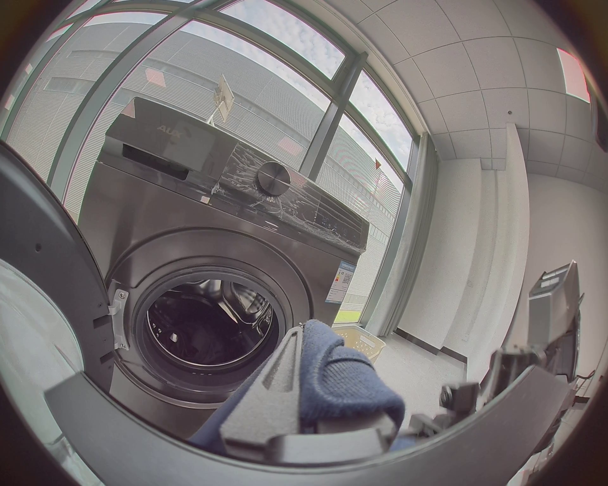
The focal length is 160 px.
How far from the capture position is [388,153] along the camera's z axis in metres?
1.572

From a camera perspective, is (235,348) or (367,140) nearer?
(235,348)

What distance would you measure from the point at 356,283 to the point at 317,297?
4.892 feet

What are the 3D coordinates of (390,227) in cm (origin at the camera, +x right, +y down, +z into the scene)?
(109.5, -18.2, 193.0)

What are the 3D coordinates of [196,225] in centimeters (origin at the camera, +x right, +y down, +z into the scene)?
(-16.9, -2.6, 22.8)

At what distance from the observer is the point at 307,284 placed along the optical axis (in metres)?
0.355

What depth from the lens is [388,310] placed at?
1.655 metres

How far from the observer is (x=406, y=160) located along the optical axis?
1.905 meters

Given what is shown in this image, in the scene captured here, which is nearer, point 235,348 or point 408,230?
point 235,348

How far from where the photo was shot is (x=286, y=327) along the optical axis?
1.140 ft

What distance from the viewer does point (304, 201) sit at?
1.028 feet

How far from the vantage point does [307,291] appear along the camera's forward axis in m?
0.359

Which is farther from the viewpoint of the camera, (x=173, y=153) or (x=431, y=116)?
(x=431, y=116)

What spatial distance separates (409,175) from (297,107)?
68.61 inches

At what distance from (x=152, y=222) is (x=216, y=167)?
0.426 ft

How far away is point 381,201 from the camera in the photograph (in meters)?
1.724

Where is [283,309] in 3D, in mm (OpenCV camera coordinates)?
(-45, 144, 336)

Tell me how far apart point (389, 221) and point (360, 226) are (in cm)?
173.5

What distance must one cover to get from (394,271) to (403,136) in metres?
1.819

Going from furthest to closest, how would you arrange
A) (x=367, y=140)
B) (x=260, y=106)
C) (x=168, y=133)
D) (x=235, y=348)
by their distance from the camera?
1. (x=367, y=140)
2. (x=260, y=106)
3. (x=235, y=348)
4. (x=168, y=133)

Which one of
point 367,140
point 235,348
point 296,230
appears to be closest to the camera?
point 296,230

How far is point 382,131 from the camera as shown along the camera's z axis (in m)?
1.532

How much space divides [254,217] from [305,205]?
0.102 m
